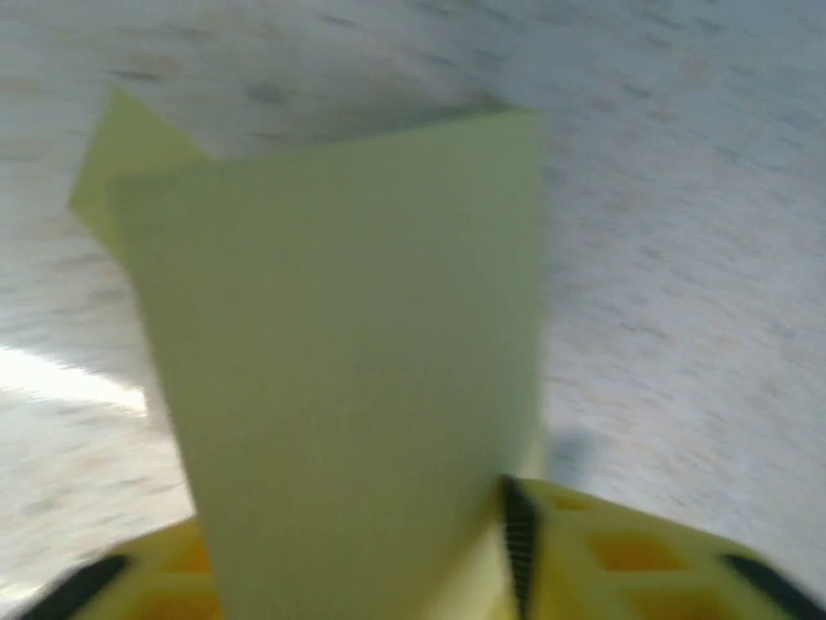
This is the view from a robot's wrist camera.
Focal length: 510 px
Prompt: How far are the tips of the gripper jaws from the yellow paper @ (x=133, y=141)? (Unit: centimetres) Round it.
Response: 8

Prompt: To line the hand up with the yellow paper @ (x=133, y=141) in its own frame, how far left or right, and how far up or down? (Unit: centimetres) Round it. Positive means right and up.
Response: -5, 6

